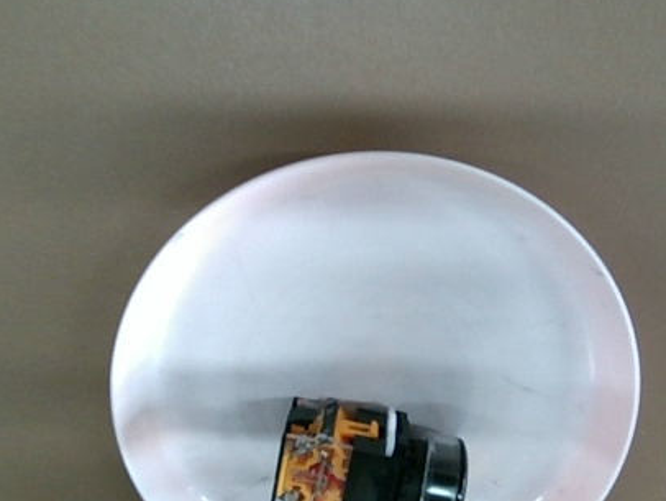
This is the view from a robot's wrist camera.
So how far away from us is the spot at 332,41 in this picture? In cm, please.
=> 20.7 cm
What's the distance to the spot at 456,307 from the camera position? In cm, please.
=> 22.9 cm
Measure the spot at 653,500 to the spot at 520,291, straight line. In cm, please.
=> 11.0 cm
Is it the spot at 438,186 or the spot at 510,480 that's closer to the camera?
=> the spot at 438,186
